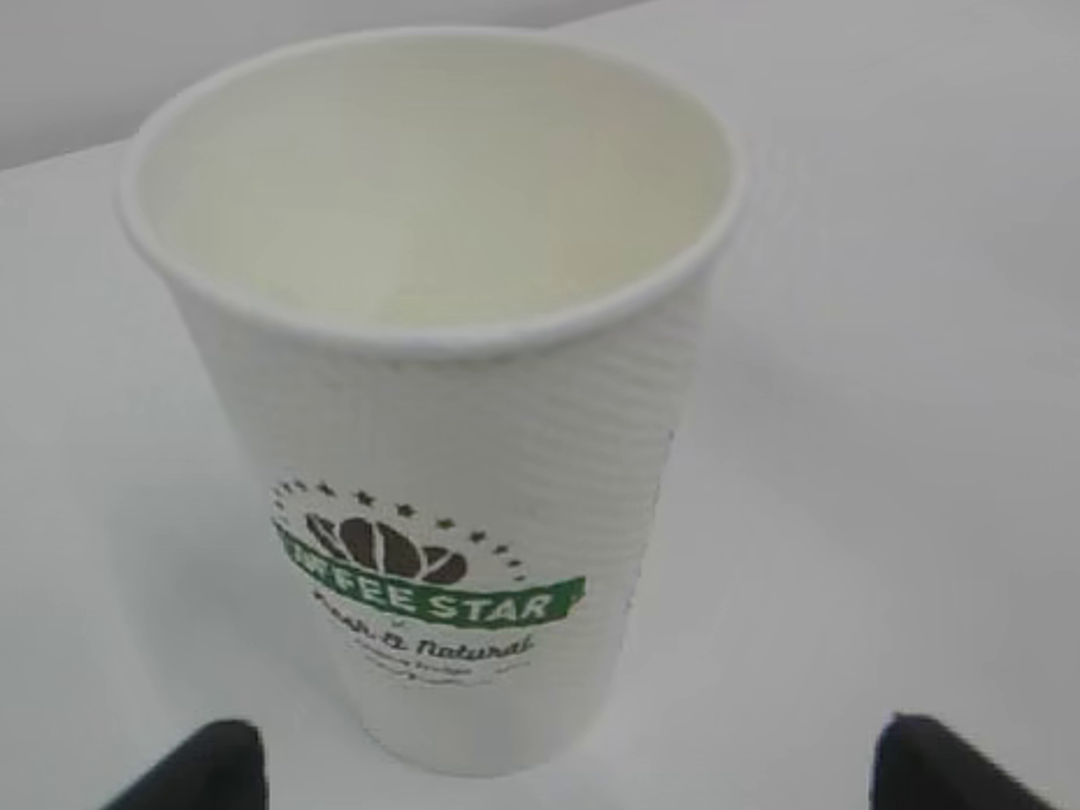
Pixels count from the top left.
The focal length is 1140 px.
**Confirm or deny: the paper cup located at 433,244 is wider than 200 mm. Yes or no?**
no

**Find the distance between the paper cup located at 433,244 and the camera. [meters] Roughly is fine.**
Roughly 0.21 m.

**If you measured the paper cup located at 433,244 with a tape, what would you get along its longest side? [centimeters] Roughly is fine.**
I'd say 11 cm.

